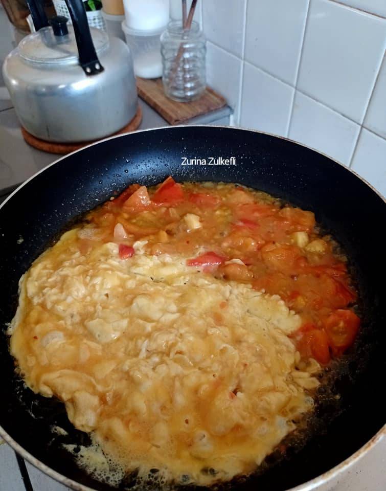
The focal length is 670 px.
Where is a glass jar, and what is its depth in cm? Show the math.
Pixel: (183, 61)
Edge pixels: (179, 20), (184, 101)
Size in pixels = √((184 − 179)² + (101 − 20)²) = 81 px
True size ≈ 12.9 cm
Depth = focal length × true size / size in pixels = 670 × 12.9 / 81 = 106.7 cm
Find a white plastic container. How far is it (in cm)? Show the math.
Pixel: (145, 51)
Edge pixels: (123, 20), (154, 77)
Size in pixels = √((154 − 123)² + (77 − 20)²) = 65 px
True size ≈ 10.8 cm
Depth = focal length × true size / size in pixels = 670 × 10.8 / 65 = 111.3 cm
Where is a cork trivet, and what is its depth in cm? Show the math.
Pixel: (78, 144)
Edge pixels: (31, 146), (139, 125)
Size in pixels = √((139 − 31)² + (146 − 125)²) = 110 px
True size ≈ 16.1 cm
Depth = focal length × true size / size in pixels = 670 × 16.1 / 110 = 98.1 cm
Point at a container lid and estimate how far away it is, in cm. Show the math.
Pixel: (57, 45)
Edge pixels: (19, 49), (108, 41)
Size in pixels = √((108 − 19)² + (49 − 41)²) = 89 px
True size ≈ 12.5 cm
Depth = focal length × true size / size in pixels = 670 × 12.5 / 89 = 94.1 cm
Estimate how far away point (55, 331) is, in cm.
78.0
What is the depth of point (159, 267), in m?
0.842
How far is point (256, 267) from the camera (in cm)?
85.1
